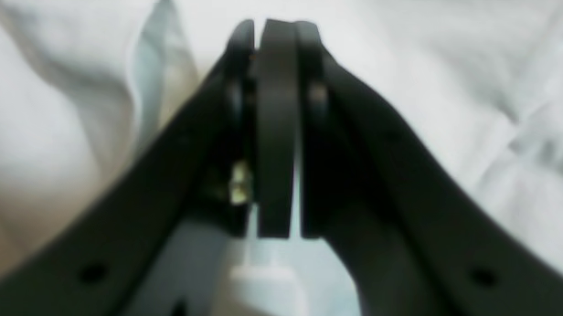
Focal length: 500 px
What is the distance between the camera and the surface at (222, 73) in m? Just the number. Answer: 0.098
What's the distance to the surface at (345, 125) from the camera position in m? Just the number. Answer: 0.087
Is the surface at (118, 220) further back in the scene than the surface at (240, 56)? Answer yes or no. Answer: No.
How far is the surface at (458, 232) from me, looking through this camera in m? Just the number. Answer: 0.065
